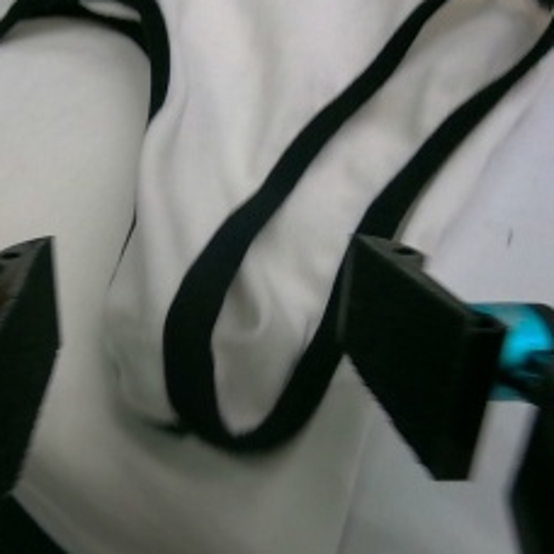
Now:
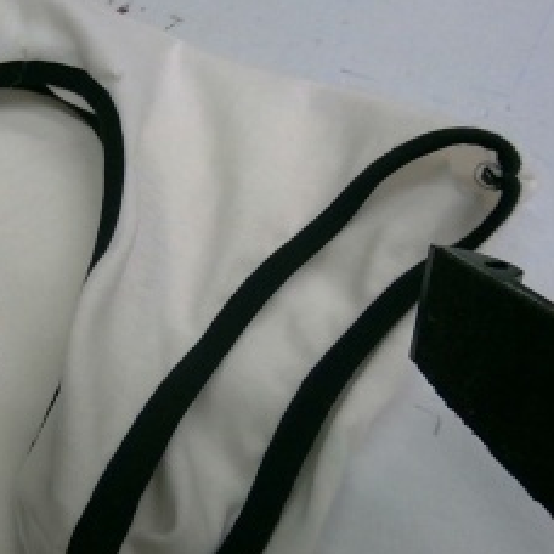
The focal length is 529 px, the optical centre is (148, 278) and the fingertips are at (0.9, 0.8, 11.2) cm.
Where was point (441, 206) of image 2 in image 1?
[491, 36]
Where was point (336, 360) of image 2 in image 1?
[396, 191]
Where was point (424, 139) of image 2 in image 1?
out of view
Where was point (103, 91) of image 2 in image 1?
out of view
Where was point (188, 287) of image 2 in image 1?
[242, 146]
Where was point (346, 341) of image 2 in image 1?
[405, 173]
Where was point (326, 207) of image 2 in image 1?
[372, 60]
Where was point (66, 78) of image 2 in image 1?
out of view
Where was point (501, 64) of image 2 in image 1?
out of view
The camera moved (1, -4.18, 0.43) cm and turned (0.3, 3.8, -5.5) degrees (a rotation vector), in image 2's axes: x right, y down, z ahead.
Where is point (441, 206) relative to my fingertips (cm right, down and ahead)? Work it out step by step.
In image 1: (491, 36)
Lens distortion: small
Corrected for the turn = (491, 36) rotated by (-0.3, -3.8, 5.5) degrees = (463, 80)
Disparity in y = 80 − 206 = -126 px
Pixels from centre = 80 − 278 = -198 px
Depth = (focal length × move down − pixels from centre × move ahead) ÷ disparity = (529 × (-4.18) − (-198) × 0.43) ÷ (-126) = (-2211.22 − (-85.14)) ÷ (-126) = -2126.08 ÷ (-126) = 16.9 cm
Right of the camera = (x − centre x) × depth ÷ focal length = (441 − 148) × 16.9 ÷ 529 = 9.4 cm
Down from the camera = (y − centre y) × depth ÷ focal length = (206 − 278) × 16.9 ÷ 529 = -2.3 cm
From the fingertips = (right, down, depth) − fingertips = (9.4, -2.3, 16.9) − (0.9, 0.8, 11.2) = (8.5, -3.1, 5.7) cm
Between the fingers? no
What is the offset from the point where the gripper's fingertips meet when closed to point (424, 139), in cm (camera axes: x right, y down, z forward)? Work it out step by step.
In image 1: out of view, so can't triangulate
Depth by eye ≈ 16.2 cm
Right of the camera = (x − centre x) × depth ÷ focal length = (424 − 148) × 16.2 ÷ 529 = 8.5 cm
Down from the camera = (y − centre y) × depth ÷ focal length = (139 − 278) × 16.2 ÷ 529 = -4.3 cm
From the fingertips = (right, down, depth) − fingertips = (8.5, -4.3, 16.2) − (0.9, 0.8, 11.2) = (7.6, -5.1, 5.0) cm
Between the fingers? no
